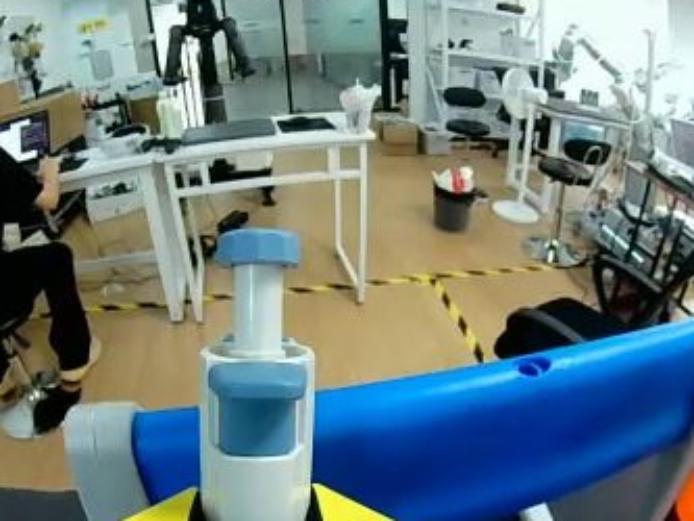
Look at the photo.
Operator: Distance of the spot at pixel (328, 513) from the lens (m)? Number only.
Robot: 0.083
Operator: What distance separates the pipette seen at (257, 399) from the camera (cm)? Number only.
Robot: 7.5
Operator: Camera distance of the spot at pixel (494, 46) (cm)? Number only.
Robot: 420.1
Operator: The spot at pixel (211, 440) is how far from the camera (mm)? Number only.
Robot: 77
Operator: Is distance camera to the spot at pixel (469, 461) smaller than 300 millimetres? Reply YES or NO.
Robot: YES
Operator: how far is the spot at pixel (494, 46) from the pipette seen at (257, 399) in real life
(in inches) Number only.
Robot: 198.2
